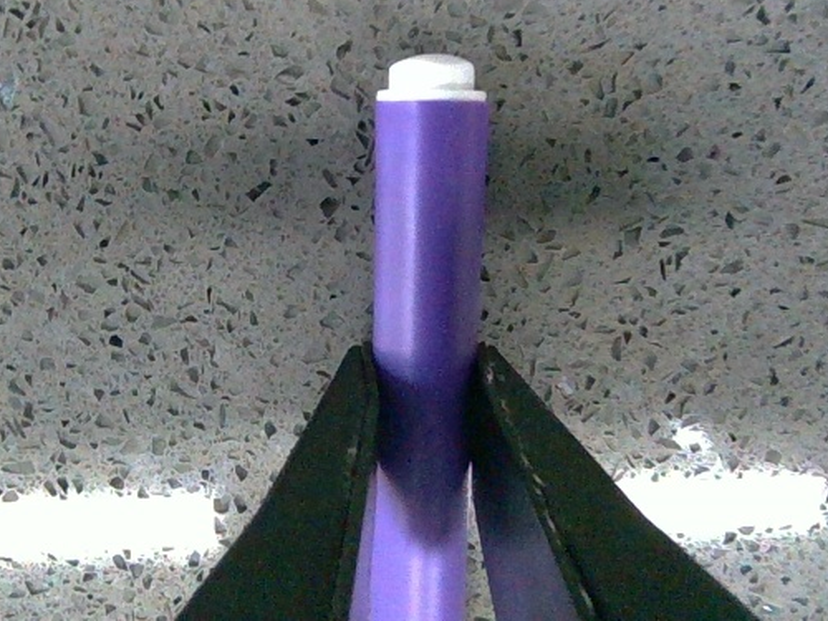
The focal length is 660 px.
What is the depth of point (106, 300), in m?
0.105
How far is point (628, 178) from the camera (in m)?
0.100
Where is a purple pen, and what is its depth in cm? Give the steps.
Pixel: (431, 128)
Edges: (373, 336), (476, 341)
Apparent size = √((476 - 373)² + (341 - 336)²) = 103 px
Actual size ≈ 1.4 cm
Depth = focal length · actual size / apparent size = 660 · 1.4 / 103 = 9.0 cm
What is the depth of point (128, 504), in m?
0.111
